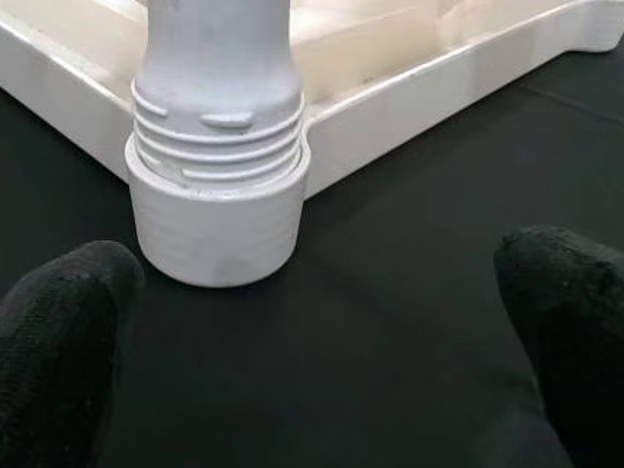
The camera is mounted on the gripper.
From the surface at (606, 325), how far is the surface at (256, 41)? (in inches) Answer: 3.8 in
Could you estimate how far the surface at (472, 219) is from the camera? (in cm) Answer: 22.3 cm
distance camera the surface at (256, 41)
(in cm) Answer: 13.5 cm
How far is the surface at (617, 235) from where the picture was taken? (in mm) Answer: 230 mm
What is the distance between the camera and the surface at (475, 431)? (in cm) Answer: 15.0 cm
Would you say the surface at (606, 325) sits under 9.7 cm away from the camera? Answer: yes
